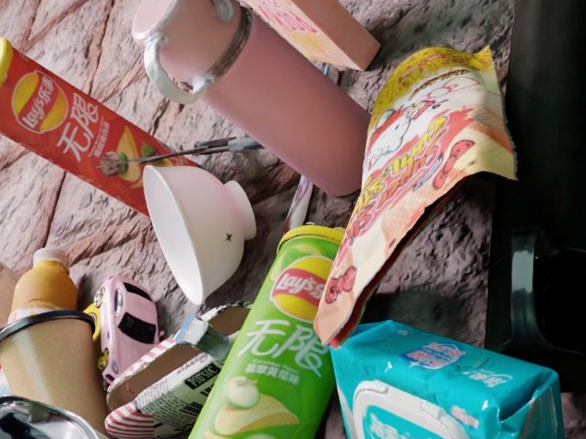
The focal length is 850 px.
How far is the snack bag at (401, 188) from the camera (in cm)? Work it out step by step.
Edges: (417, 51), (336, 348)
Real size ≈ 17.0 cm
Size in pixels = √((417 − 336)² + (348 − 51)²) = 308 px
Distance from the camera = focal length × real size ÷ size in pixels = 850 × 17.0 ÷ 308 = 46.9 cm
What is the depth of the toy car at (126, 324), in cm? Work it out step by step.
Edges: (111, 276), (120, 374)
Real size ≈ 8.5 cm
Size in pixels = √((120 − 111)² + (374 − 276)²) = 98 px
Distance from the camera = focal length × real size ÷ size in pixels = 850 × 8.5 ÷ 98 = 73.7 cm
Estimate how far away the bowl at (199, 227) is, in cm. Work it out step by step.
Edges: (147, 165), (203, 305)
Real size ≈ 12.1 cm
Size in pixels = √((203 − 147)² + (305 − 165)²) = 151 px
Distance from the camera = focal length × real size ÷ size in pixels = 850 × 12.1 ÷ 151 = 68.1 cm
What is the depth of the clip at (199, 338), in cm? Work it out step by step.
Edges: (180, 327), (230, 349)
Real size ≈ 3.7 cm
Size in pixels = √((230 − 180)² + (349 − 327)²) = 55 px
Distance from the camera = focal length × real size ÷ size in pixels = 850 × 3.7 ÷ 55 = 57.2 cm
